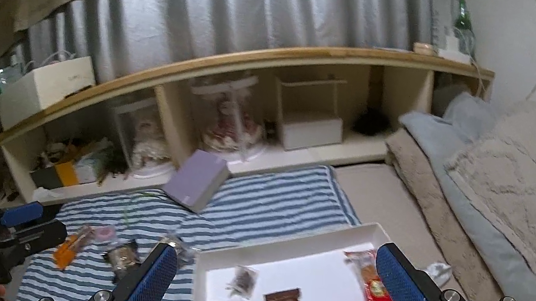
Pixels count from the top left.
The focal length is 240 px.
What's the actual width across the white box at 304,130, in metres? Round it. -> 0.09m
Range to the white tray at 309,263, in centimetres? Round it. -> 37cm
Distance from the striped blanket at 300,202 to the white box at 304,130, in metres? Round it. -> 0.23m
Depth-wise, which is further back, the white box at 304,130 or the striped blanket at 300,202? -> the white box
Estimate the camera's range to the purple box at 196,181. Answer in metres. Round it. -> 0.50m
